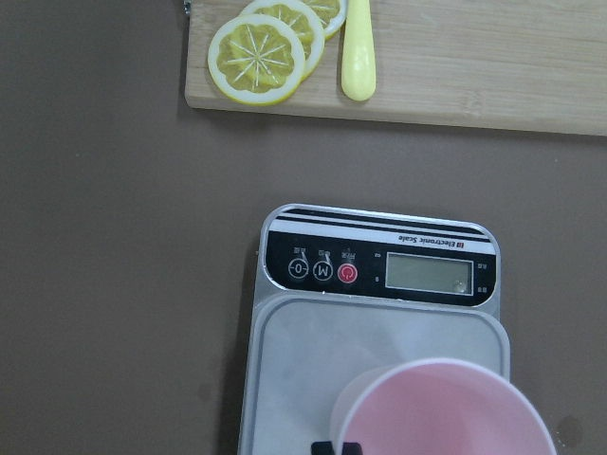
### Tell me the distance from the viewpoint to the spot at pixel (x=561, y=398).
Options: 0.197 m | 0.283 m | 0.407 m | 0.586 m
0.283 m

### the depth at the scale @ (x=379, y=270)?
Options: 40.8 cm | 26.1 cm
26.1 cm

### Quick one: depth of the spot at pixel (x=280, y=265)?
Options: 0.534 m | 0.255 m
0.255 m

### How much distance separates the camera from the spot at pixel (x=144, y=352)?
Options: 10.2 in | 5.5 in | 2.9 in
10.2 in

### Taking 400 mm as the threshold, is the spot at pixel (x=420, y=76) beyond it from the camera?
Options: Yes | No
No

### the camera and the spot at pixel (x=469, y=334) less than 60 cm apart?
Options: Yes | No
Yes

